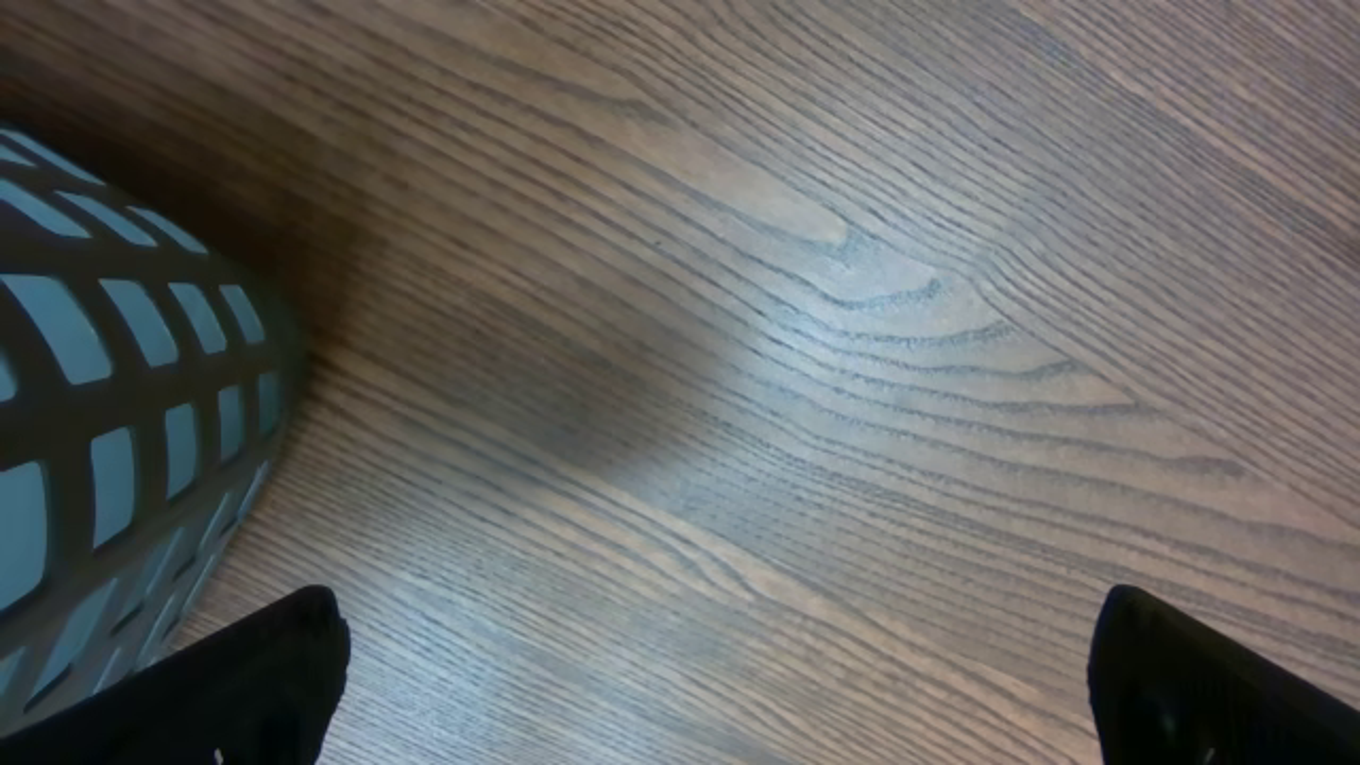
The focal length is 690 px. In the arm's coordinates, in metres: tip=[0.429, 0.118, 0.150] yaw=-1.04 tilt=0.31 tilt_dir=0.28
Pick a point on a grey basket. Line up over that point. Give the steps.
Grey basket: pixel (149, 338)
Where the gripper would land: (646, 410)
Error right in the image ≈ -0.101 m
Error up in the image ≈ 0.035 m
Image right, in the arm's axes = (cos(yaw), sin(yaw)) = (cos(-1.04), sin(-1.04)) = (0.506, -0.862)
Image up, in the arm's axes = (-sin(yaw), cos(yaw)) = (0.862, 0.506)
Move = error right · image right + error up · image up = -0.101 · (0.506, -0.862) + 0.035 · (0.862, 0.506) = (-0.021, 0.105) m
New position = tip + move = (0.429, 0.118) + (-0.021, 0.105) = (0.408, 0.223) m
Distance to move = √((-0.021)² + 0.105²) = 0.107 m
Lined up to begin with (within 0.02 m)? 0.107 ≥ 0.02, so no
